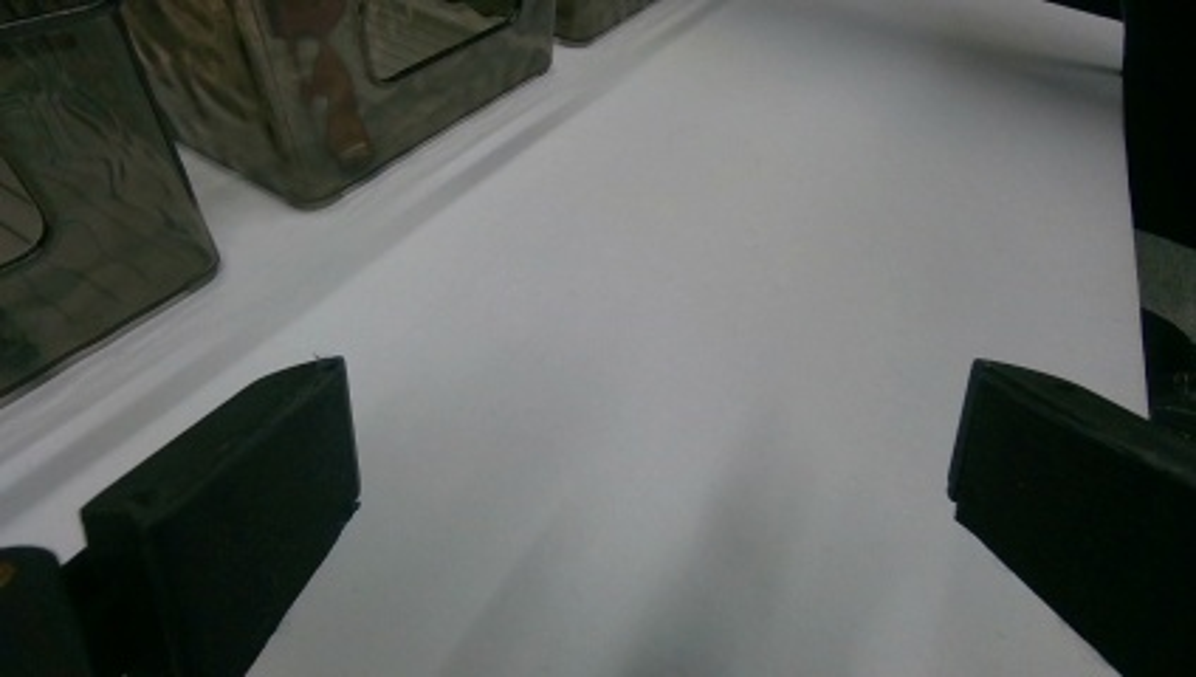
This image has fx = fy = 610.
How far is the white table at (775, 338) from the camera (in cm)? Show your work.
True span ~ 32.9 cm
Opposite edges: (114, 338), (1138, 338)
Span in the image = 1138 - 114 = 1024 px
Distance = focal length * true span / span in the image = 610 * 32.9 / 1024 = 19.6 cm
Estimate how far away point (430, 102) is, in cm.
23.0
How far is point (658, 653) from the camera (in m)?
0.13
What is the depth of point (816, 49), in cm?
34.6
